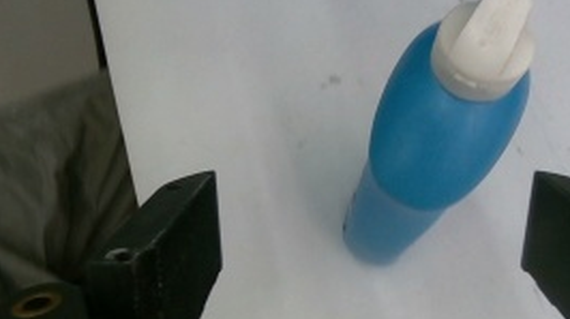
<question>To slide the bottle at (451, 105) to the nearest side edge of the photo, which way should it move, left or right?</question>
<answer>right</answer>
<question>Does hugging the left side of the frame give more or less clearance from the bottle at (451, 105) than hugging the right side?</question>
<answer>more</answer>
